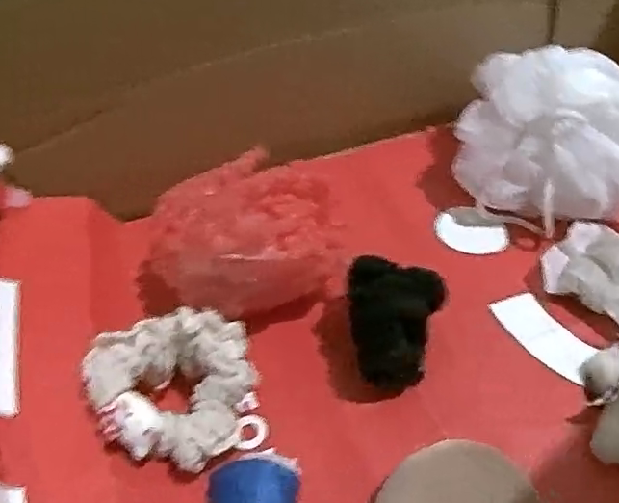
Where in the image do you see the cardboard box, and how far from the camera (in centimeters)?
[292, 9], 24.2 centimeters

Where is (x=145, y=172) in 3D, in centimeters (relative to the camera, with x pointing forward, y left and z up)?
(27.2, 7.8, 3.8)

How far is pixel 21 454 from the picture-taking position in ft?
0.560

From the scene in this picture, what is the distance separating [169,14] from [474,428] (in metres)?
0.199

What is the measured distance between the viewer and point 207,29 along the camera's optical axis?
0.236 metres

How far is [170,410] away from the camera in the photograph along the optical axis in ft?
0.686

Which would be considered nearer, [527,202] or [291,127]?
[527,202]

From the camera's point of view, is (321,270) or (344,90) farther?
(344,90)

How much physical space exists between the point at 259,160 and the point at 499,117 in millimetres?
101

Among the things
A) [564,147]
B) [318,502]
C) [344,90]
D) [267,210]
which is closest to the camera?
[318,502]

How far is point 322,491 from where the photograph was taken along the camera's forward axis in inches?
7.08

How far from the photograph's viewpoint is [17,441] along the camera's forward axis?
0.173m

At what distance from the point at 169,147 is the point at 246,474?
157 mm

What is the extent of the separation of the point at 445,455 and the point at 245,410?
0.073 m

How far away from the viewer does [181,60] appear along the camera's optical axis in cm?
24.2

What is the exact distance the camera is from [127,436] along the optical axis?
0.176 m

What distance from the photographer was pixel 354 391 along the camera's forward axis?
0.668 ft

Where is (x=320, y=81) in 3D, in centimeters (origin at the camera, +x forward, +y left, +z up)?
(27.0, -0.2, 7.9)
